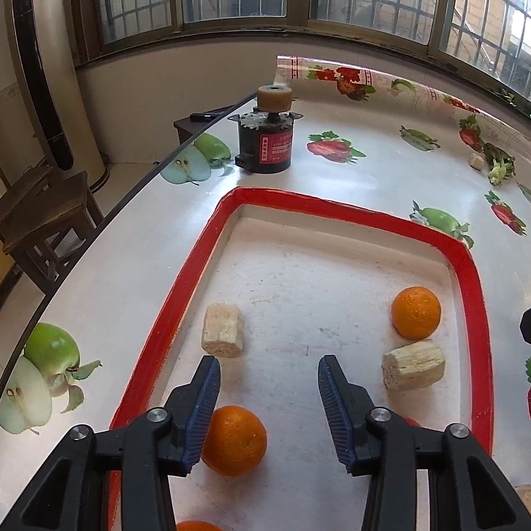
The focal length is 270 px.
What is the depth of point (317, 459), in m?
0.129
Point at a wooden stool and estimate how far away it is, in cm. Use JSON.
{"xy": [43, 213], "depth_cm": 69.7}
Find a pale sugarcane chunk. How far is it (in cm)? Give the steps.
Location: (223, 326)
Opposite edges: (221, 356), (223, 302)
Apparent size = √((223 - 221)² + (356 - 302)²) = 54 px
Actual size ≈ 3.2 cm
Distance = focal length × actual size / apparent size = 270 × 3.2 / 54 = 16.0 cm
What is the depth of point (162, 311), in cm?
14.5
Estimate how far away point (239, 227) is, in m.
0.223
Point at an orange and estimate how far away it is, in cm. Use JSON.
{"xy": [236, 440], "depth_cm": 11.0}
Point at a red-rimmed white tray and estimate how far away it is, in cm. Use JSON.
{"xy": [312, 271], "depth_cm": 19.8}
